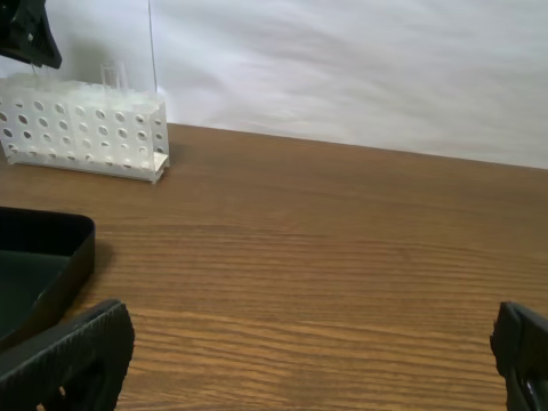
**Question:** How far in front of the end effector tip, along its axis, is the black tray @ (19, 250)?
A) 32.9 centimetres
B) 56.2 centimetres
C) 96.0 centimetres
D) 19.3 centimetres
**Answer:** D

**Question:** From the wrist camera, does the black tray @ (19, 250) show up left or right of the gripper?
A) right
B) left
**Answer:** B

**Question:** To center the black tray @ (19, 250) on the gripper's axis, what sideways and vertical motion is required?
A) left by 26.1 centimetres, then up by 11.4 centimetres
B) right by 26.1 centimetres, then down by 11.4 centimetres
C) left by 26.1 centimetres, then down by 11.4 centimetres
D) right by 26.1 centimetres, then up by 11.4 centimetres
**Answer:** C

